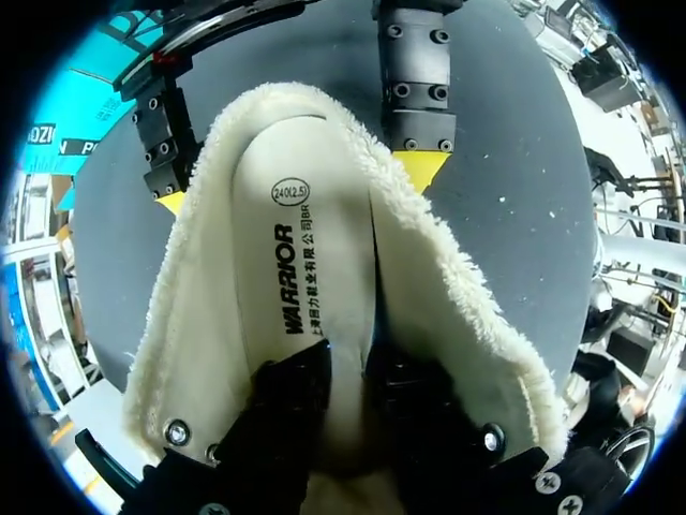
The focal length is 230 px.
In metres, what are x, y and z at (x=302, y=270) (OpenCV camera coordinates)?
(-0.019, 0.003, 0.091)

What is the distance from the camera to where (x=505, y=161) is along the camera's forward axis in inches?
3.87

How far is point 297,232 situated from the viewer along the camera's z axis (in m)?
0.089

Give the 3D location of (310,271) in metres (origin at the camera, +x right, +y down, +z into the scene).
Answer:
(-0.016, 0.003, 0.091)

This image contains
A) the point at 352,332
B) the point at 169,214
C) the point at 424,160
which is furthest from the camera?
the point at 169,214

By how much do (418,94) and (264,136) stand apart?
0.063m

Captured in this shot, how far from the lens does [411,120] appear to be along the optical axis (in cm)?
6.1

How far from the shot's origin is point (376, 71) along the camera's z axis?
0.316 ft

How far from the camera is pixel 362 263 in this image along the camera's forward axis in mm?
90

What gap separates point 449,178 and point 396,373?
9.5 centimetres

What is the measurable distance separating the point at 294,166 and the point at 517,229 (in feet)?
0.399

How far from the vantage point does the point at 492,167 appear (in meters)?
0.100

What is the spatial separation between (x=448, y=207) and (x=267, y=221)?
86 millimetres

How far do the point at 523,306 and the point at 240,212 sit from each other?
0.162m

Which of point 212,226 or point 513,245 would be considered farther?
point 513,245

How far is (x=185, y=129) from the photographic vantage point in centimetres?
6.0

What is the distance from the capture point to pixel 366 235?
0.291 feet

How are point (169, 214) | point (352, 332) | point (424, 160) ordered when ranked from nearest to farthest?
point (424, 160) < point (352, 332) < point (169, 214)

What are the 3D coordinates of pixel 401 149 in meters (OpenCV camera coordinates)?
(0.018, -0.038, 0.068)

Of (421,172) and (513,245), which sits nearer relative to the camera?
(421,172)

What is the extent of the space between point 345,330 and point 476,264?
76 mm

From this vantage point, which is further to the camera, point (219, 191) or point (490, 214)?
point (490, 214)

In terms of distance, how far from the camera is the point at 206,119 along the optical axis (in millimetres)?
106
